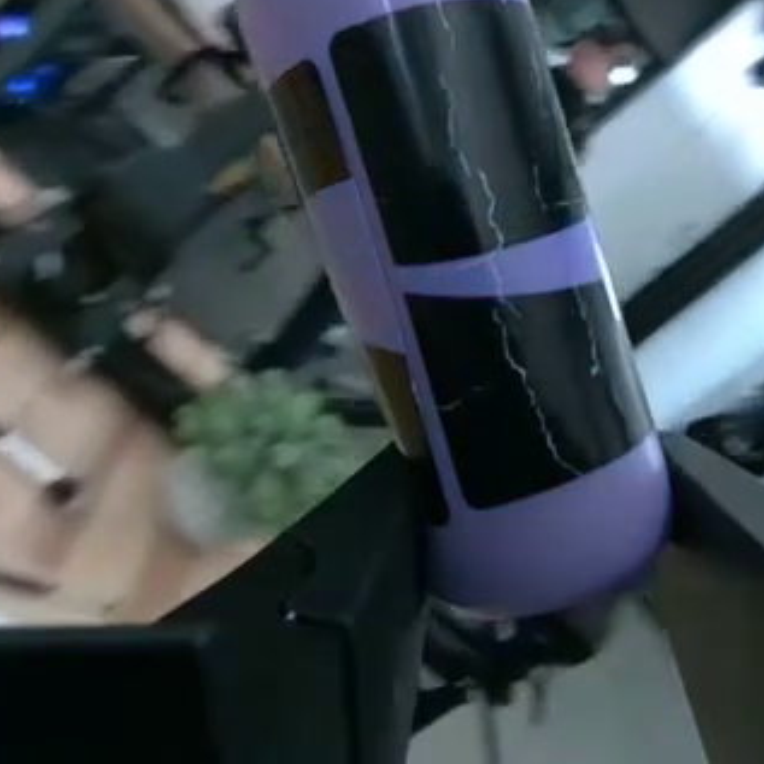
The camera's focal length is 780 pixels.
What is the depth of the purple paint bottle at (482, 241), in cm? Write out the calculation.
Physical span ≈ 3.1 cm
Edges: (334, 286), (586, 210)
Apparent span = √((586 − 334)² + (286 − 210)²) = 263 px
Depth = focal length × physical span ÷ apparent span = 780 × 3.1 ÷ 263 = 9.2 cm
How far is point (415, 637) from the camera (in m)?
0.09
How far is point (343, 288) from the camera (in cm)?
9.2
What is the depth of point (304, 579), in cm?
6.5
